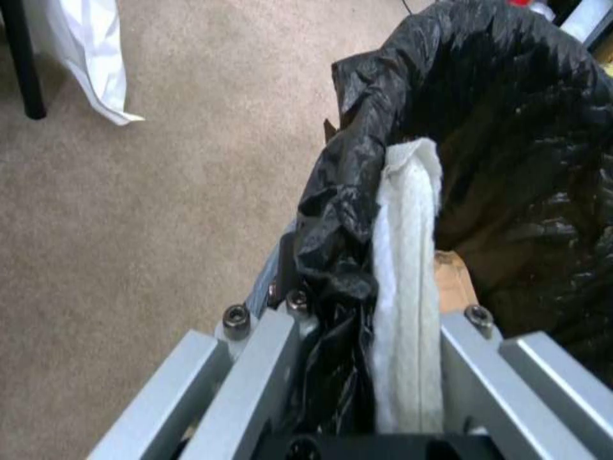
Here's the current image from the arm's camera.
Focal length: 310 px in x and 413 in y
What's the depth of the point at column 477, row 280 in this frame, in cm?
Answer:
21.6cm or so.
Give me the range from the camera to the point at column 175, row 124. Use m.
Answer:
It's 0.609m away.
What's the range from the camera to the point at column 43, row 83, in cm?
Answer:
The camera is 52.6cm from the point at column 43, row 83.
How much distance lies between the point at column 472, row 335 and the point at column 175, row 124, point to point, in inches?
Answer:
Best guess: 24.8in.
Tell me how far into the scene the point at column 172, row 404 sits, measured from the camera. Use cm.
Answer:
Approximately 6.9cm.
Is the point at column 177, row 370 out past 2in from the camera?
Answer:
Yes.
